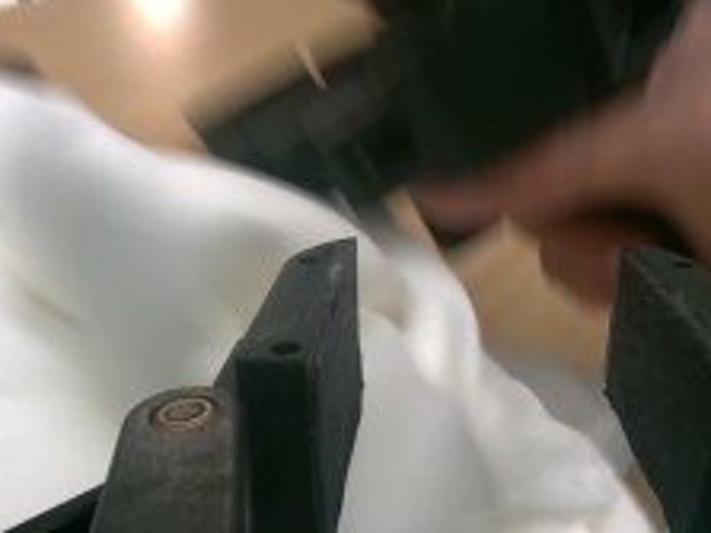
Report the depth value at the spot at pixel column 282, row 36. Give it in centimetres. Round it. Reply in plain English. 44cm or so.
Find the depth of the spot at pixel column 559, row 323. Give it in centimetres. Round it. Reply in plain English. Looks like 26cm.
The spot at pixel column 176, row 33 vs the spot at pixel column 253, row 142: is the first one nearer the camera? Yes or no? no
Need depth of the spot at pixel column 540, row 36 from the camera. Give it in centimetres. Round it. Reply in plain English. Looks like 16cm.
